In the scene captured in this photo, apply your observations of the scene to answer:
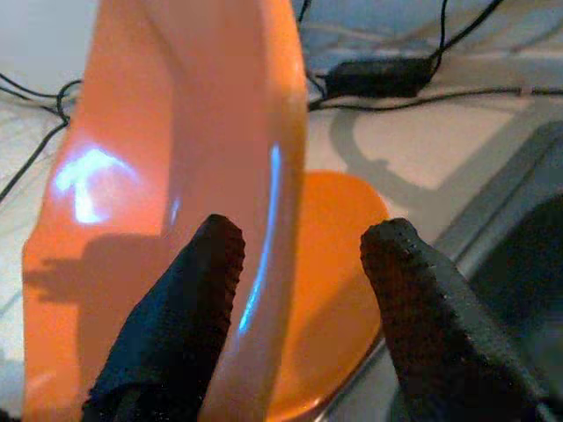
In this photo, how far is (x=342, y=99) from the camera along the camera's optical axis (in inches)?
19.21

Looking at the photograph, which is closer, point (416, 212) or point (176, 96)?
point (176, 96)

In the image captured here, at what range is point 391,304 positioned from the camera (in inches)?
3.40

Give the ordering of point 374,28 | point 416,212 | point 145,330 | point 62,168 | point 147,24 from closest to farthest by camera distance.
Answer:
point 145,330 → point 147,24 → point 62,168 → point 416,212 → point 374,28

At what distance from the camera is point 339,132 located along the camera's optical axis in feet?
1.405

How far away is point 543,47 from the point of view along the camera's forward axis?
0.346 m

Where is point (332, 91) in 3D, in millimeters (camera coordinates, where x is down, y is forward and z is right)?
(-161, 494, 74)

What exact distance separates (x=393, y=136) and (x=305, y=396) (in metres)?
0.292

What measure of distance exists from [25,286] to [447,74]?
0.460 metres

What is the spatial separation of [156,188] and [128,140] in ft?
0.101

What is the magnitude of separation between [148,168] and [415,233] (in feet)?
0.509

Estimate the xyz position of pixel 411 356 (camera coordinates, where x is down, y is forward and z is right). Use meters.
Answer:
(0.032, 0.075, 0.028)

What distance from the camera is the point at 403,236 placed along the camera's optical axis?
0.089 metres

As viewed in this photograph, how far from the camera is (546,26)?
0.333 meters

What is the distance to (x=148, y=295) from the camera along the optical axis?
0.069 meters

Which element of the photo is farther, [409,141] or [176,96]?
[409,141]

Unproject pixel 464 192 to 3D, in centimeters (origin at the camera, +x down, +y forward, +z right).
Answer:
(-1.2, 29.7, 15.7)

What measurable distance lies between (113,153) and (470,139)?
0.325 metres

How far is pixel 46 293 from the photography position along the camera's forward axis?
18.4 cm

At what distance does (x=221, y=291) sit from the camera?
0.076 metres

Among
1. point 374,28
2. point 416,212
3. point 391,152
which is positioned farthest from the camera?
point 374,28

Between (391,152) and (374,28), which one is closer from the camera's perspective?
(391,152)

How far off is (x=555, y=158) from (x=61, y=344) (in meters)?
0.384
